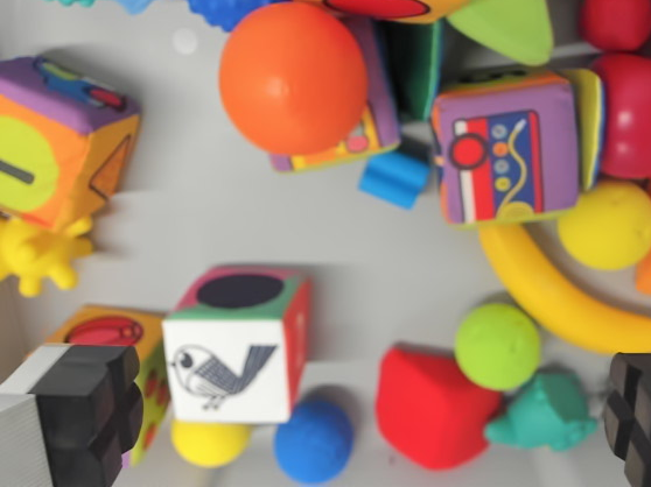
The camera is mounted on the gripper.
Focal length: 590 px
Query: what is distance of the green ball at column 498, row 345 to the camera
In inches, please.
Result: 16.1 inches
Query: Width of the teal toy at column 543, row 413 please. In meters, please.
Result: 0.069 meters
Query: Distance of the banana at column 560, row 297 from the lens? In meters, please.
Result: 0.417 meters
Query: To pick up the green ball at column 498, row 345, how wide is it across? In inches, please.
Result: 2.4 inches
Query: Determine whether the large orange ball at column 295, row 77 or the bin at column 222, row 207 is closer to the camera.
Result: The large orange ball
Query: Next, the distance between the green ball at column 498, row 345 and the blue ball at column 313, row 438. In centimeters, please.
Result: 15.6 centimeters
